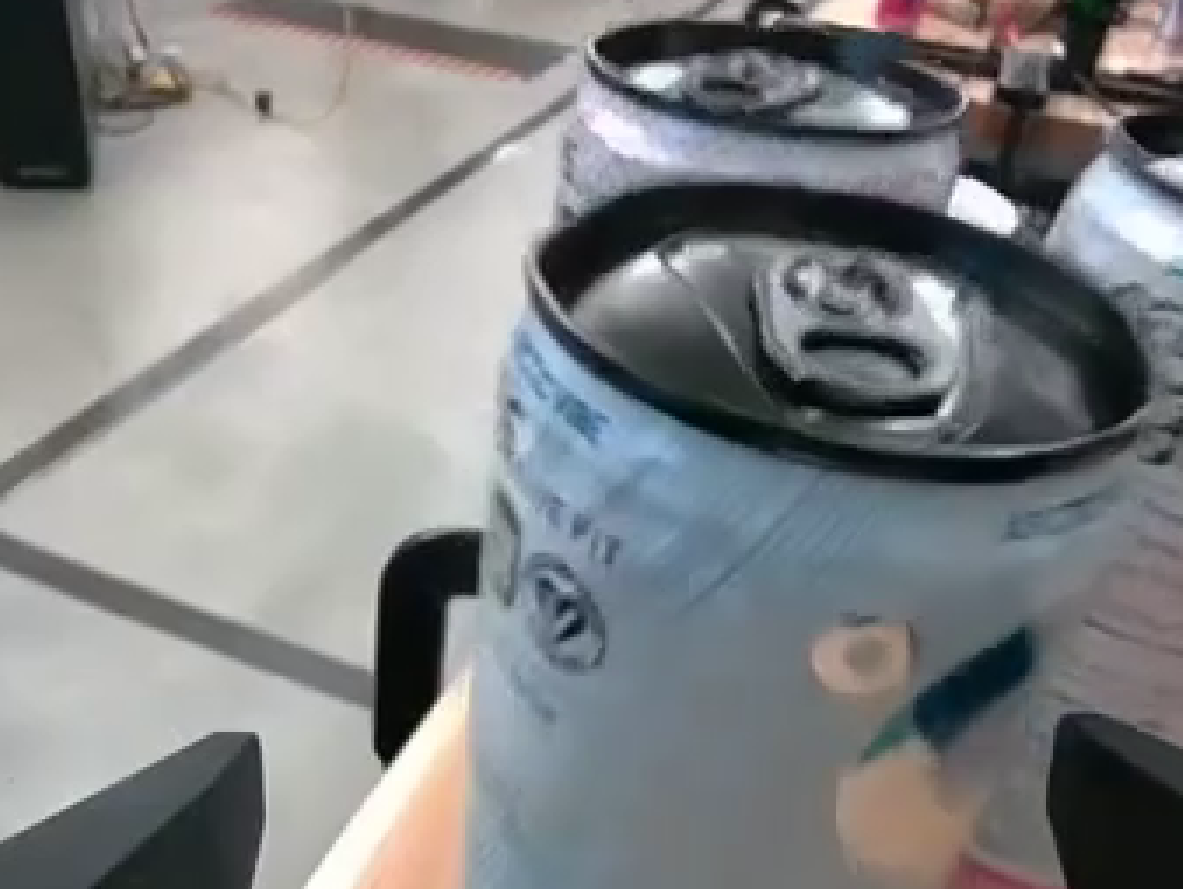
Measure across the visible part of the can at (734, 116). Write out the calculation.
Real size: about 5.3 cm
Opposite edges: (573, 121), (965, 110)
Apparent size = sqrt((965 - 573)^2 + (121 - 110)^2) = 392 px
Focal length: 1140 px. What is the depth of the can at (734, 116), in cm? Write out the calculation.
Distance = focal length * real size / apparent size = 1140 * 5.3 / 392 = 15.4 cm
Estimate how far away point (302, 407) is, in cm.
222.1
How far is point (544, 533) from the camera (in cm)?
9.2
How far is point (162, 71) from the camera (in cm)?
341.8
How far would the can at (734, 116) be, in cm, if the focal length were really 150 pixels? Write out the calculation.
Distance = focal length * real size / apparent size = 150 * 5.3 / 392 = 2.0 cm
